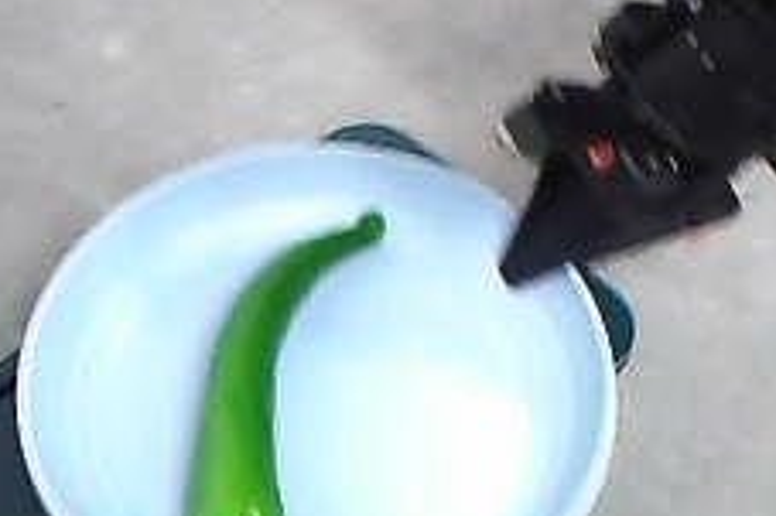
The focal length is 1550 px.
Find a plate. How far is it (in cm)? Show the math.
Position in the image: (446, 398)
Opposite edges: (18, 399), (613, 399)
Span in pixels = 613 - 18 = 595 px
Physical span ≈ 19.4 cm
Depth = focal length * physical span / span in pixels = 1550 * 19.4 / 595 = 50.5 cm
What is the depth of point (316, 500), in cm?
51.5
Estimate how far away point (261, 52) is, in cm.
68.3
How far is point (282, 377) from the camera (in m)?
0.540
